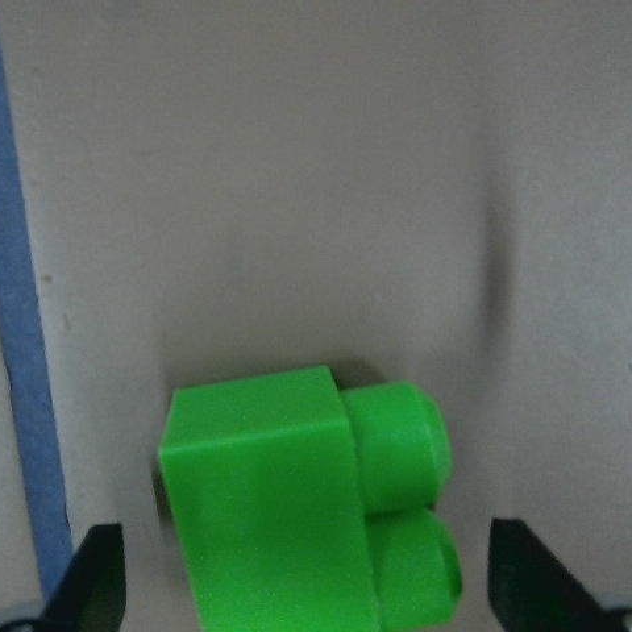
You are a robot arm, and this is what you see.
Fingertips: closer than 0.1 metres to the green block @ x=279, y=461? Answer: Yep
